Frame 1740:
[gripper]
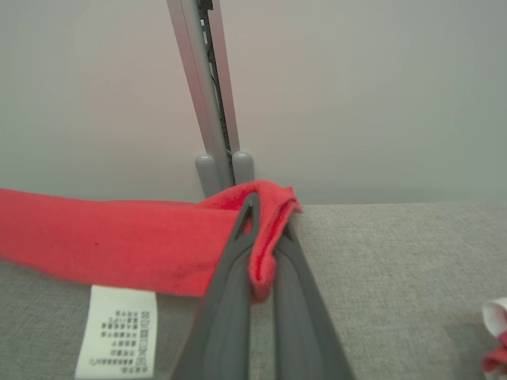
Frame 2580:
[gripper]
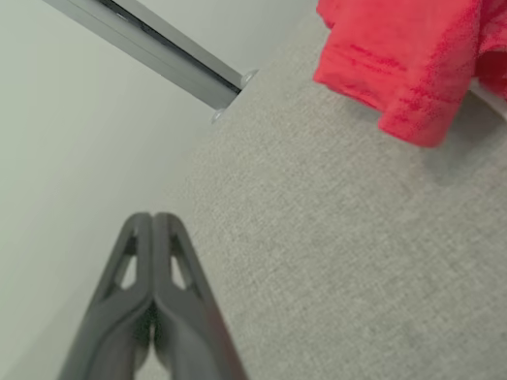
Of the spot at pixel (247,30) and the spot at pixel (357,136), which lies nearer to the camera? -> the spot at pixel (357,136)
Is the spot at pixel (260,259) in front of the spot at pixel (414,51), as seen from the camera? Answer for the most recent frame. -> no
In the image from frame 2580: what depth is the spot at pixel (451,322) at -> ~17 cm
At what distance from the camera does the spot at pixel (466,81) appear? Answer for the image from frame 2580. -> ~17 cm
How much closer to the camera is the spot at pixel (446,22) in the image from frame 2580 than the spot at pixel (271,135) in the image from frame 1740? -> 29 cm
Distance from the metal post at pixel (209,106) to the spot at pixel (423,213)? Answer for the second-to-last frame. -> ~35 cm
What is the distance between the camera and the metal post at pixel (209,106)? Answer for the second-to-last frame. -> ~44 cm
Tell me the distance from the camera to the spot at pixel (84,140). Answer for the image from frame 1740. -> ~50 cm
